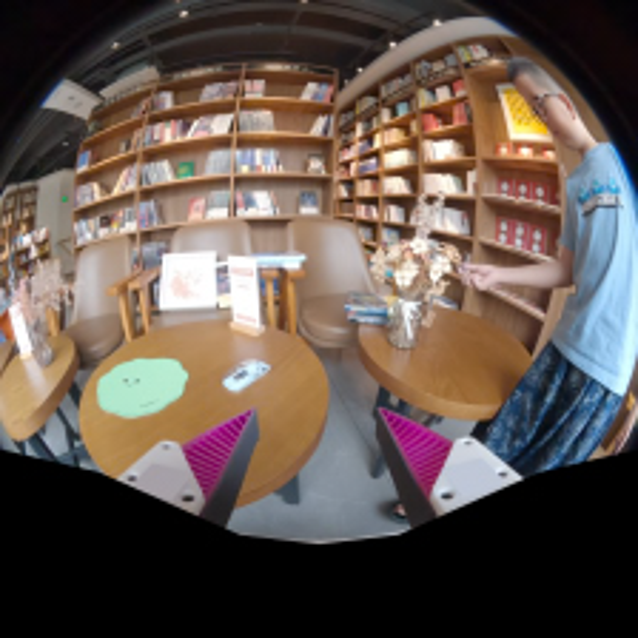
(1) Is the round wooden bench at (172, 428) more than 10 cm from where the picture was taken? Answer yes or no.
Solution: yes
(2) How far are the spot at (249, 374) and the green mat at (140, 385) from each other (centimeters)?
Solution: 25.7 cm
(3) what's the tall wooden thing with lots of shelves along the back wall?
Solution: a bookshelf
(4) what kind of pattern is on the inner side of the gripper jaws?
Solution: they have magenta ridges running across them in parallel lines.
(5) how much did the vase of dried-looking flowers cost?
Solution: can't tell from the photo
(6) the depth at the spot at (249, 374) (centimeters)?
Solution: 50.4 cm
